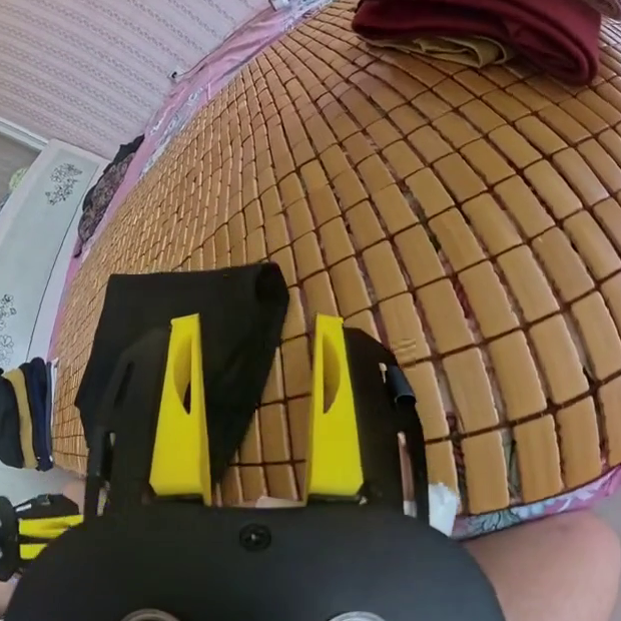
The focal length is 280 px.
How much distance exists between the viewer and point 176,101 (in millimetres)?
1123

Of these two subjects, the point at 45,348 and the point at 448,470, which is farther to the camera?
the point at 45,348

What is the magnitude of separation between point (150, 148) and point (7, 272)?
3.810 ft

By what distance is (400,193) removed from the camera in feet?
0.713

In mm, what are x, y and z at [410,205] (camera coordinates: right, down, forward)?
(81, -81, 210)

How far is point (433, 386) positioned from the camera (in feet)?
0.532

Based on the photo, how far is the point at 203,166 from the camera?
505 millimetres

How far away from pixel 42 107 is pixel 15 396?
7.533 ft

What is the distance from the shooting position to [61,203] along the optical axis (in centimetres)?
139.6

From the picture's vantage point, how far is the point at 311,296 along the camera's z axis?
0.235m

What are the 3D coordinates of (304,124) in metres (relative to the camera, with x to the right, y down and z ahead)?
(0.002, -0.246, 0.329)

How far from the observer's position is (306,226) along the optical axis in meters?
0.265

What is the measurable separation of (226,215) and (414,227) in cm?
26.0

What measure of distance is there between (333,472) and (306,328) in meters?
0.168

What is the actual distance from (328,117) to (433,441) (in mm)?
354

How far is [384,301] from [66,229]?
2.139 meters

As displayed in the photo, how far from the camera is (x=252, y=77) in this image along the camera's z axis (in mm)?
539

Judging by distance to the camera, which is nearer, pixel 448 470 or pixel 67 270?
pixel 448 470

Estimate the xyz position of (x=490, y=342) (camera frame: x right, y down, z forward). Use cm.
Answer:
(10.8, 1.8, 15.2)

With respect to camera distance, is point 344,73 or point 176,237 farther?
point 176,237

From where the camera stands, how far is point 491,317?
0.155 m

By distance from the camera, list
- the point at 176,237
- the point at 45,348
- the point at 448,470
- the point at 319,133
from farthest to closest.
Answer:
the point at 45,348 > the point at 176,237 > the point at 319,133 > the point at 448,470

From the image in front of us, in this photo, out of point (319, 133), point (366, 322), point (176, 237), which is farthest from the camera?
point (176, 237)
